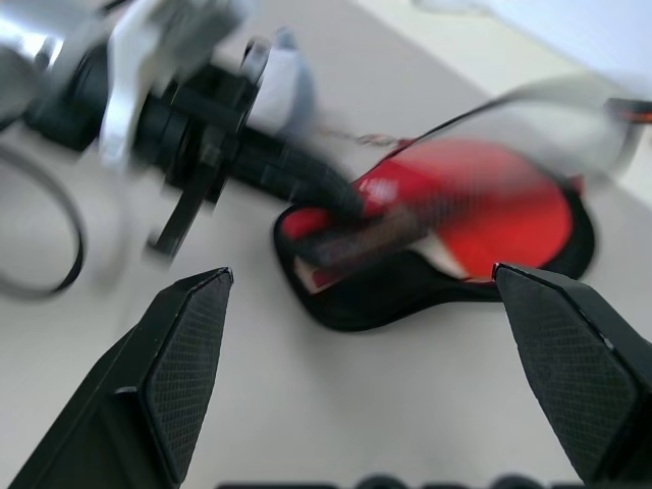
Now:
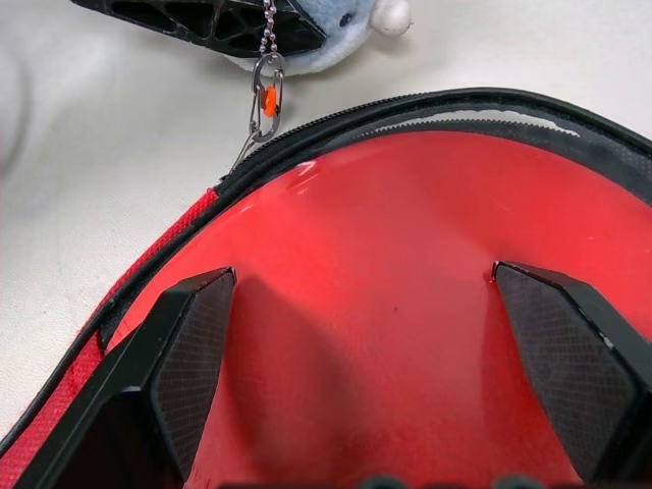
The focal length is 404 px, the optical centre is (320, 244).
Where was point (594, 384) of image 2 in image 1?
on the gripper
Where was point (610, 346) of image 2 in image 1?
on the gripper
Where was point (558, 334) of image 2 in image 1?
on the gripper
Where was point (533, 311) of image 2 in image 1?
on the gripper
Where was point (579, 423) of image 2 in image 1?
on the gripper
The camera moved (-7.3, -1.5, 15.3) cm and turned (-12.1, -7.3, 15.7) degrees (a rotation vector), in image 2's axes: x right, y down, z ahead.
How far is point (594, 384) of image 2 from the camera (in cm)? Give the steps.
Same point in image 1: it moves with the camera, so can't triangulate
Depth ≈ 6.6 cm
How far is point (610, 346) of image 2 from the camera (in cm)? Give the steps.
Same point in image 1: it moves with the camera, so can't triangulate
Depth ≈ 6.2 cm
